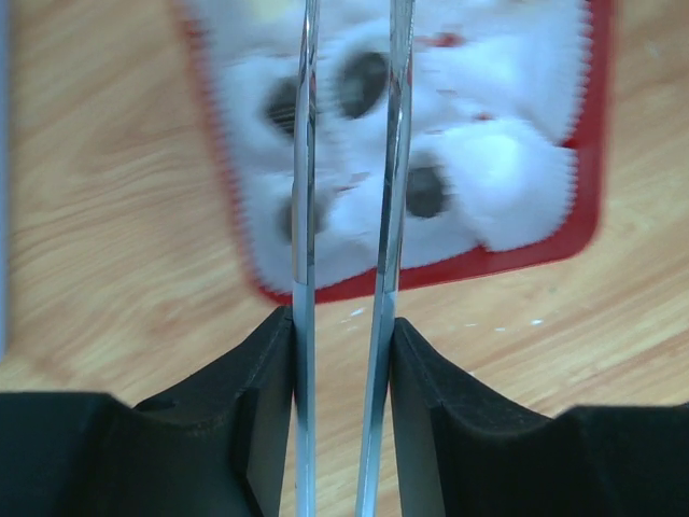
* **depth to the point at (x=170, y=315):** 30.0 cm
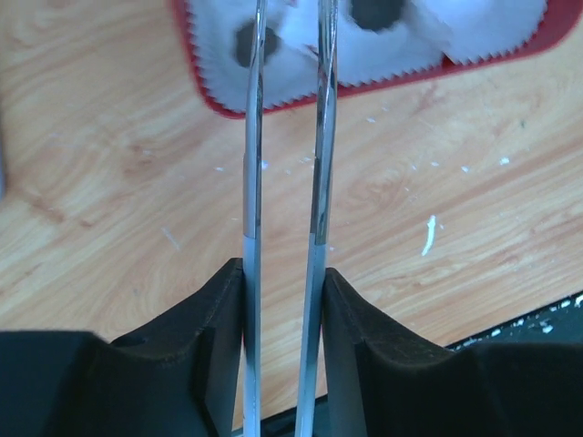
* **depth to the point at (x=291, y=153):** 26.9 cm
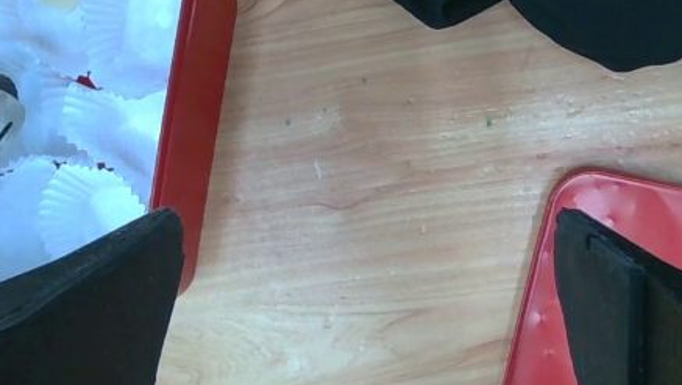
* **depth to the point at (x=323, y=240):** 36.0 cm
